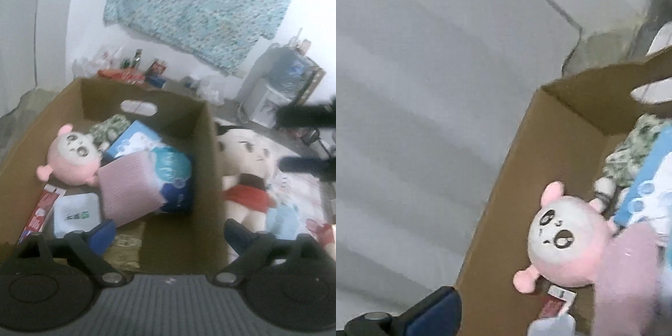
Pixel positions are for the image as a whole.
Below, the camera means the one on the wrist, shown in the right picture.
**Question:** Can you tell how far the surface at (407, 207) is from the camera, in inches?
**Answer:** 50 in

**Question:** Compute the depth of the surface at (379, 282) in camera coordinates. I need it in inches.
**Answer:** 48 in

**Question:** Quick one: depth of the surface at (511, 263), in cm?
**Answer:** 47 cm

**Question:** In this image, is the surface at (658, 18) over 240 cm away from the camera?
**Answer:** no

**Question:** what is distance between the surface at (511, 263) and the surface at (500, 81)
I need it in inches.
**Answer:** 40 in

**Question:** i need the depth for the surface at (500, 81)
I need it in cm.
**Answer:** 140 cm

